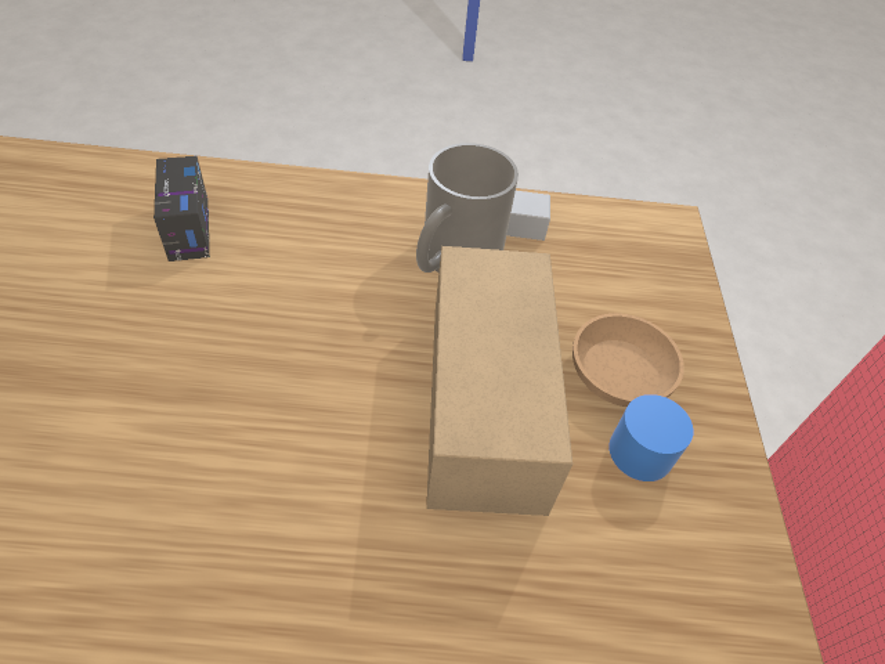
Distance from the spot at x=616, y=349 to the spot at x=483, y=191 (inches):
7.1
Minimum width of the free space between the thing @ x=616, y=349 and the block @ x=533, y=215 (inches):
4.5
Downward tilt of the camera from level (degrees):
51
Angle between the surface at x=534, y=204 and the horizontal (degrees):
0
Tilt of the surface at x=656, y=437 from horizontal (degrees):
0
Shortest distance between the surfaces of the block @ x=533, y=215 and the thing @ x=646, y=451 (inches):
7.9
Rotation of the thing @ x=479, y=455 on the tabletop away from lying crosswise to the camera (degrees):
88
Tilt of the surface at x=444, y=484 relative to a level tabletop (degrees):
90
